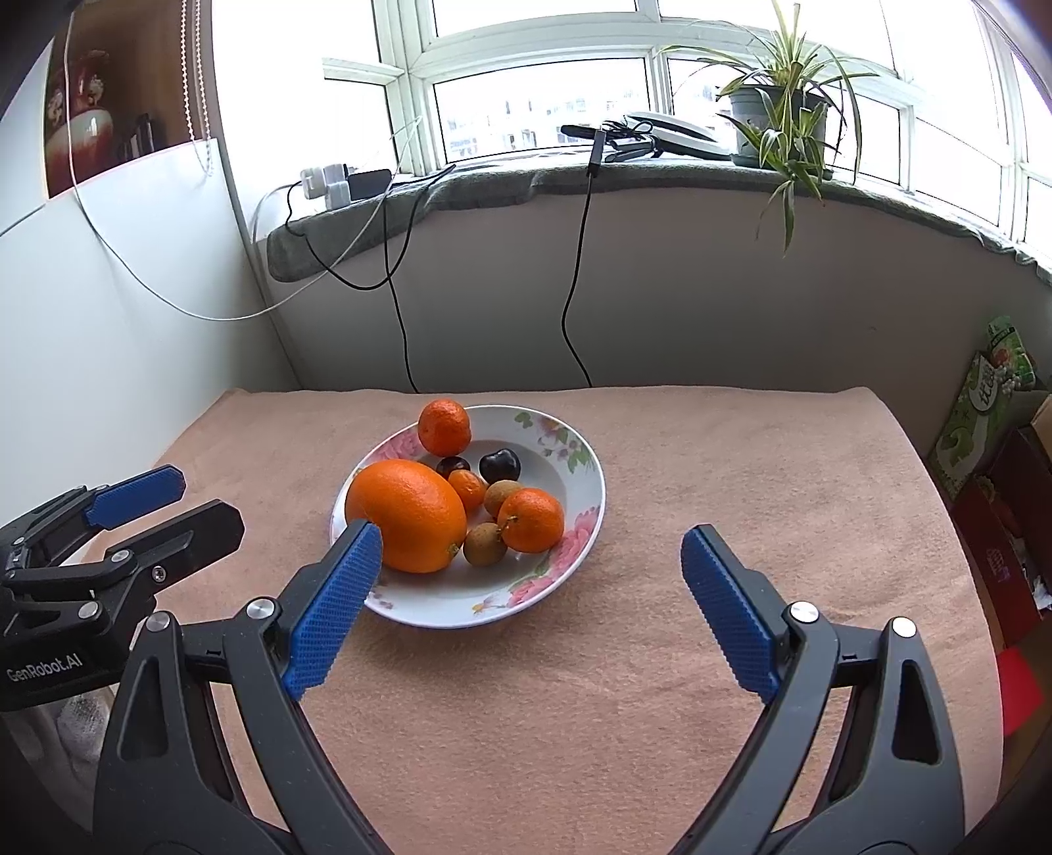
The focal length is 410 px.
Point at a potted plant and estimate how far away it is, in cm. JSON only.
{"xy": [783, 123], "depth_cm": 23.2}
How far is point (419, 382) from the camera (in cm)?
57.2
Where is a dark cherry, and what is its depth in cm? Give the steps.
Location: (502, 464)
Endpoints: (478, 468), (520, 463)
Apparent size = √((520 - 478)² + (468 - 463)²) = 42 px
Actual size ≈ 2.9 cm
Depth = focal length × actual size / apparent size = 410 × 2.9 / 42 = 28.3 cm
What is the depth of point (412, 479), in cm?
21.7
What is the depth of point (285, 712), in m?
0.04
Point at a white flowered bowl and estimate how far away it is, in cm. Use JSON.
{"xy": [465, 595], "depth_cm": 20.9}
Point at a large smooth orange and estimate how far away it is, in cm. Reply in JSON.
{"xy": [414, 506], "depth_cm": 20.7}
